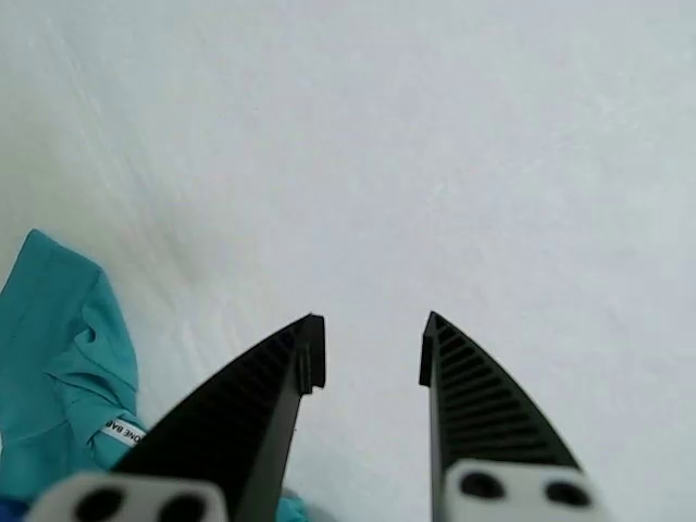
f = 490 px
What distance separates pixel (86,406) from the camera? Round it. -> about 0.28 metres
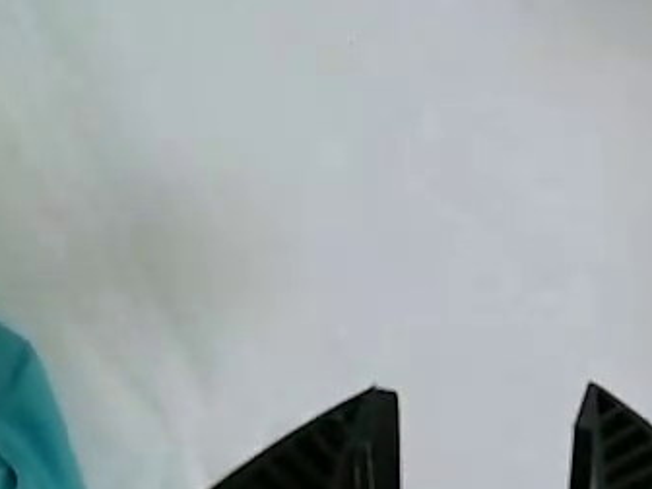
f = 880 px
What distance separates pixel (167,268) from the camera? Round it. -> about 0.24 metres
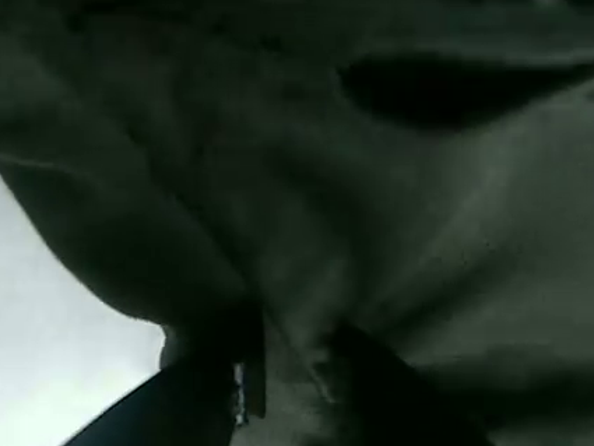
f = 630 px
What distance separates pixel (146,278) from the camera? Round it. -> about 0.12 metres
